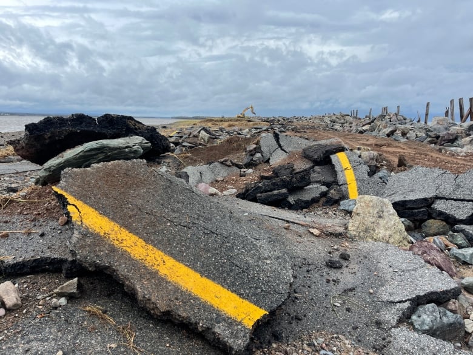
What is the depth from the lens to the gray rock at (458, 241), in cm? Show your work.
Opposite edges: (450, 232), (466, 247)
Actual span parallel to the image plane ≈ 30.4 cm
Apparent span = sqrt((466 - 450)^2 + (247 - 232)^2) = 22 px
Focal length ≈ 330 px
Distance = focal length * actual span / apparent span = 330 * 30.4 / 22 = 456.0 cm
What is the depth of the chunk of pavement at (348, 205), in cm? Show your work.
Opposite edges: (339, 205), (355, 205)
Actual span parallel to the image plane ≈ 28.2 cm
Apparent span = 355 - 339 = 16 px
Distance = focal length * actual span / apparent span = 330 * 28.2 / 16 = 581.6 cm
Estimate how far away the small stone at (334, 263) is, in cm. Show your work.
Opposite edges: (325, 263), (343, 264)
Actual span parallel to the image plane ≈ 19.0 cm
Apparent span = sqrt((343 - 325)^2 + (264 - 263)^2) = 18 px
Distance = focal length * actual span / apparent span = 330 * 19.0 / 18 = 348.3 cm
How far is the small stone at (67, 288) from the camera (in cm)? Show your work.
Opposite edges: (53, 290), (78, 290)
Actual span parallel to the image plane ≈ 18.2 cm
Apparent span = 78 - 53 = 25 px
Distance = focal length * actual span / apparent span = 330 * 18.2 / 25 = 240.2 cm
